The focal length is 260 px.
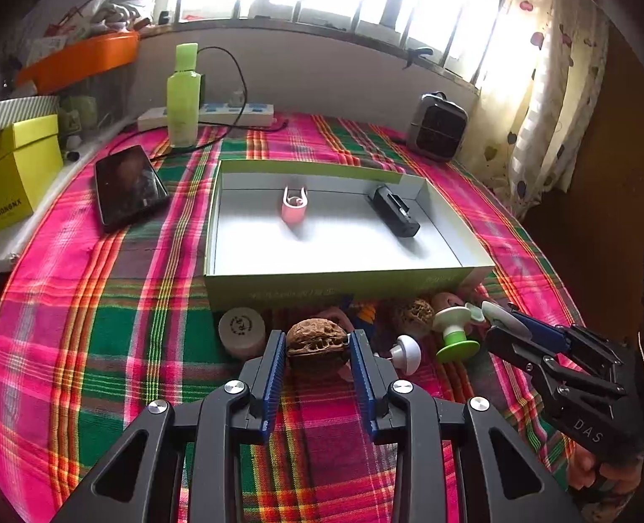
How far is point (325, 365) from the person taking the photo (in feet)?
0.36

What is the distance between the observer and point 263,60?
0.45m

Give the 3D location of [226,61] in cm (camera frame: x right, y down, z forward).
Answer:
(-21.3, -46.0, 43.0)

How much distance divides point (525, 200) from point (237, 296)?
2.471 ft

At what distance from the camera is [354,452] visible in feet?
0.38

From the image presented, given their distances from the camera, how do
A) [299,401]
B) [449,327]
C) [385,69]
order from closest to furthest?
[299,401] < [449,327] < [385,69]

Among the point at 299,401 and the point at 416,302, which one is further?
the point at 416,302

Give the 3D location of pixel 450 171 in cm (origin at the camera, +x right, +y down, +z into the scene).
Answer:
(26.6, -18.8, 46.4)

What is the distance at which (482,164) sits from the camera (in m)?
0.66

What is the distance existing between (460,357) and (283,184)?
22.7 centimetres

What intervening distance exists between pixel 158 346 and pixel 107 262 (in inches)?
3.74

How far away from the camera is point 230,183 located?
0.24 meters

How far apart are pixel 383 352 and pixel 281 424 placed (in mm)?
82

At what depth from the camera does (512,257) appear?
0.30 metres

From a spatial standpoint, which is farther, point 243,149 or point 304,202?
point 243,149

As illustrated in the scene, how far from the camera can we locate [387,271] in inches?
6.55

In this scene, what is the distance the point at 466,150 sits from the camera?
684 millimetres

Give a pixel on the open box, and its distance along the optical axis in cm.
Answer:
(333,275), 15.7 cm
